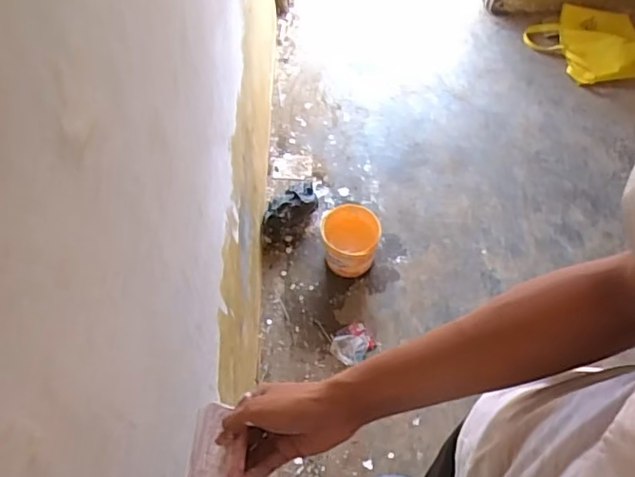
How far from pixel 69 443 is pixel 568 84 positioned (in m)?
1.853

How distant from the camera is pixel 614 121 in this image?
1.695 meters

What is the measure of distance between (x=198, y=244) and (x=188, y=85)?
0.761 ft

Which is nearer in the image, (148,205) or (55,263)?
(55,263)

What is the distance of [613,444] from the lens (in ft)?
1.074

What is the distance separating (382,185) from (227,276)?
76.7cm

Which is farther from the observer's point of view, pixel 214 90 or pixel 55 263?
pixel 214 90

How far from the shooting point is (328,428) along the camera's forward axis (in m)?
0.499

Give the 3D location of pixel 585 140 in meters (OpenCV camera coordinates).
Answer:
(0.836, -0.307, 1.732)

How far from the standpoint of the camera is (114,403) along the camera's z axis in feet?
1.753

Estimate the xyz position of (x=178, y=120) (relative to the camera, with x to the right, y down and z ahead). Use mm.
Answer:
(-188, -161, 789)

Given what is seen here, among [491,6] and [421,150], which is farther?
[491,6]

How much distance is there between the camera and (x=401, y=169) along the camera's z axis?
5.741ft

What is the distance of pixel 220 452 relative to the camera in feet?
1.763

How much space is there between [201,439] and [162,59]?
456 millimetres

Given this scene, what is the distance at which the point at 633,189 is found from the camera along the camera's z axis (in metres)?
0.355

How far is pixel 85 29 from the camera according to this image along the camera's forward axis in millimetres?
483

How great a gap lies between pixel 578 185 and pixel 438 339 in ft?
4.632

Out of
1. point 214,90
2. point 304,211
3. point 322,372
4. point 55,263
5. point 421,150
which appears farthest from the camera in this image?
point 421,150

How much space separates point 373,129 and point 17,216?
1511 millimetres

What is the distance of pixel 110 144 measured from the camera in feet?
1.712

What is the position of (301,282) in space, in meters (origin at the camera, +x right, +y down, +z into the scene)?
(-0.043, 0.121, 1.569)

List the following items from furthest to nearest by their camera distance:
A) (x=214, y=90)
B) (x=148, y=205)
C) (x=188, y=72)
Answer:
(x=214, y=90)
(x=188, y=72)
(x=148, y=205)
